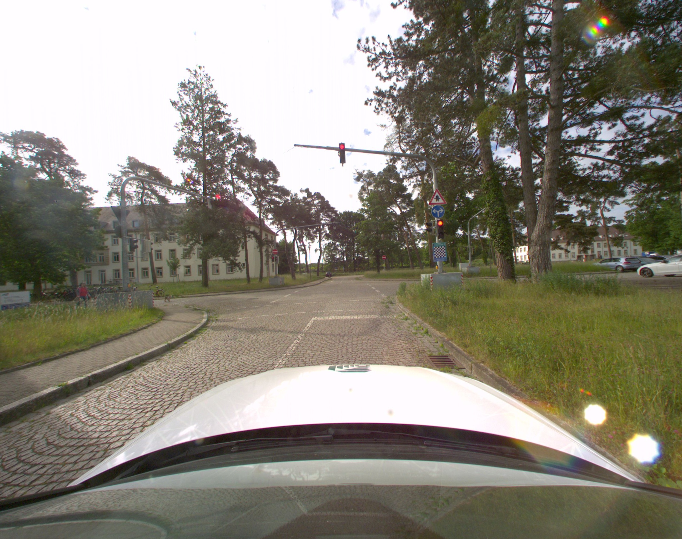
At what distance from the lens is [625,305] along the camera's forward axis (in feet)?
17.6

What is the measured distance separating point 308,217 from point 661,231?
10141cm

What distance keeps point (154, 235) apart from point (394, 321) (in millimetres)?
61332

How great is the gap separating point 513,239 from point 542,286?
4179mm

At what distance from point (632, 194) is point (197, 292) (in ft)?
101

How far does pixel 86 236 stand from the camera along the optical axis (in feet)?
80.0

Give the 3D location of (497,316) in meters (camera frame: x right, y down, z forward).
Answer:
(3.29, 1.04, 5.52)

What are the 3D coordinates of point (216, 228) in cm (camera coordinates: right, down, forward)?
(-1318, -396, 2604)

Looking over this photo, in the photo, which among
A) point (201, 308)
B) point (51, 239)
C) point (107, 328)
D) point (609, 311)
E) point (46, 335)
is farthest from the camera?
point (51, 239)

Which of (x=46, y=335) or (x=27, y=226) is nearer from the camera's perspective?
(x=46, y=335)

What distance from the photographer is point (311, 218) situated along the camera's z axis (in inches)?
1320

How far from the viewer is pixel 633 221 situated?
7953 cm

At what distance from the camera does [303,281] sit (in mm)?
35126

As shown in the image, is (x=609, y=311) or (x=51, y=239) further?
(x=51, y=239)

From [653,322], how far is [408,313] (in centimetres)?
501

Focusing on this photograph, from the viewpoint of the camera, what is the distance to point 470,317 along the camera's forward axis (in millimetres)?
5753

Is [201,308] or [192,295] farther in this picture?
[192,295]

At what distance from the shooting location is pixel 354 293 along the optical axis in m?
15.9

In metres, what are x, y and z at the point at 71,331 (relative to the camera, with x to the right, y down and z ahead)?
(-6.67, 1.52, 6.20)

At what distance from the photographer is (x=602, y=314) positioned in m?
5.17

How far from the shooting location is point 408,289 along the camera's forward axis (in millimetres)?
11853

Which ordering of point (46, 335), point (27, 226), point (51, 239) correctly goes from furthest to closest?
point (27, 226)
point (51, 239)
point (46, 335)

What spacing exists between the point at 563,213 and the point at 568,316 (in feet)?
119
